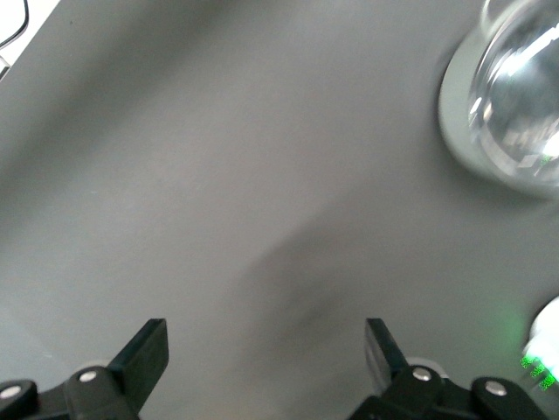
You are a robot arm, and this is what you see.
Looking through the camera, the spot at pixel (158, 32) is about 54 centimeters away.
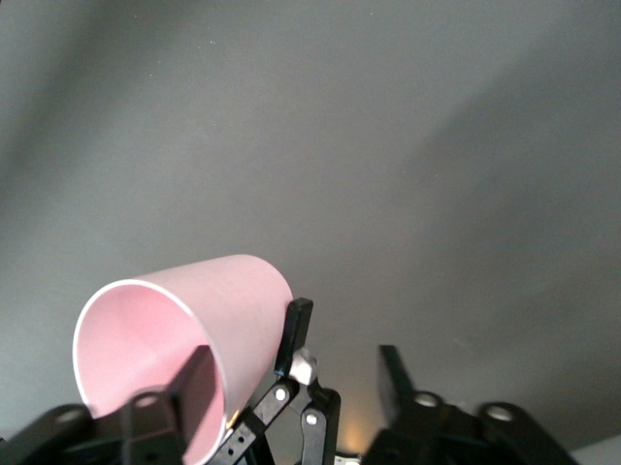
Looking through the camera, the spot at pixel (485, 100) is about 48 centimeters away.
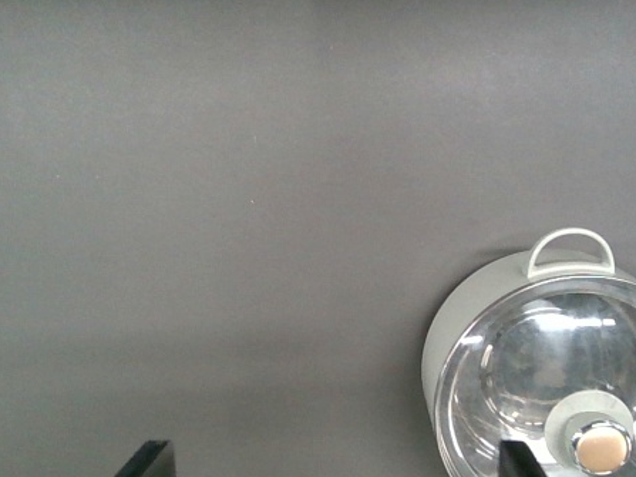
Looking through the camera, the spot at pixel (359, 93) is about 55 centimeters away.
